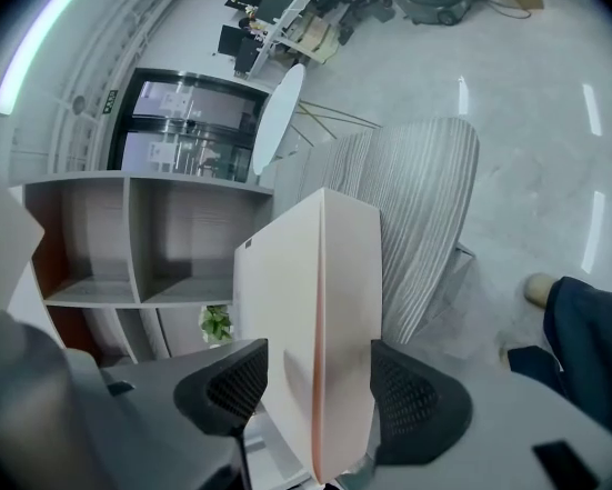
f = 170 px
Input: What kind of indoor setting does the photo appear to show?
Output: An office or workspace
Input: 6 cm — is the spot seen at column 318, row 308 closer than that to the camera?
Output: No
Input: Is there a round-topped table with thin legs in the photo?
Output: Yes, there is a white round-topped table with thin legs.
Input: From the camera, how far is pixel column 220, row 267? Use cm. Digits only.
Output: 45
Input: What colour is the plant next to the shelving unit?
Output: Green
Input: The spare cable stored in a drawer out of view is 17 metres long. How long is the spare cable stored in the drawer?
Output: 17 metres
